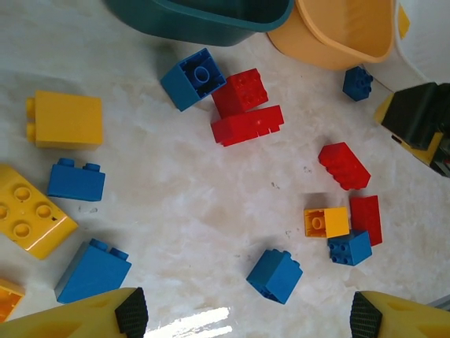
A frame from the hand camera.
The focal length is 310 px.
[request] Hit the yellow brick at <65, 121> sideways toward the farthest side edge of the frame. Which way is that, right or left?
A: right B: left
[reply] A
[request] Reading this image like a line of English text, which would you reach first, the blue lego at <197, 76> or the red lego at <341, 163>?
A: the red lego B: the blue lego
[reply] B
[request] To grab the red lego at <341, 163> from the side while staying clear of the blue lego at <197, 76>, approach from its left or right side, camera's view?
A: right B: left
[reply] A
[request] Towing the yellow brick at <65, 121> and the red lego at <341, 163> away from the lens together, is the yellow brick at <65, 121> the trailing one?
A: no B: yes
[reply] B
